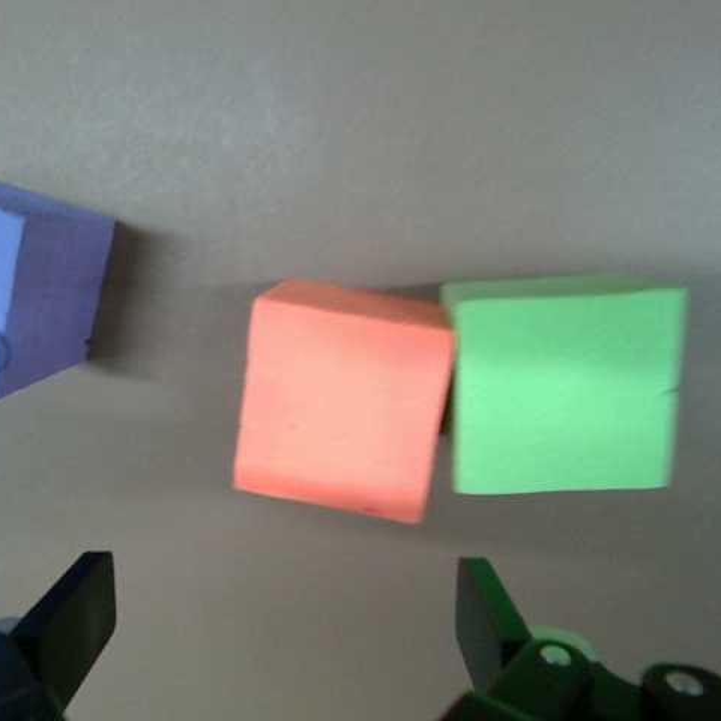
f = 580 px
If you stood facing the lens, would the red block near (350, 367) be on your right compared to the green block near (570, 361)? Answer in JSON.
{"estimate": "yes"}
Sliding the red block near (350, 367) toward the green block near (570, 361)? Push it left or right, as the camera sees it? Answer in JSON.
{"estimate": "right"}
